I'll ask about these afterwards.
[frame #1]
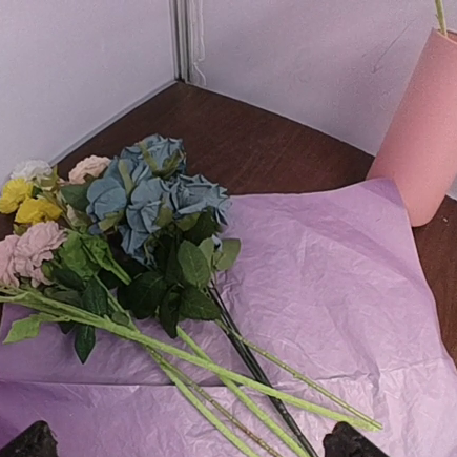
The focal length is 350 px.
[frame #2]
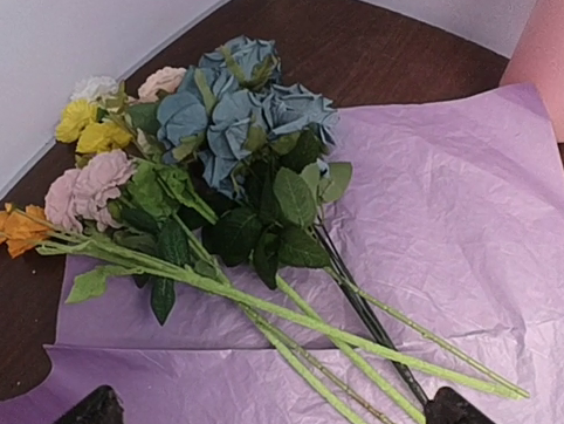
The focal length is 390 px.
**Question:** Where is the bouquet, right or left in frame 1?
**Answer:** left

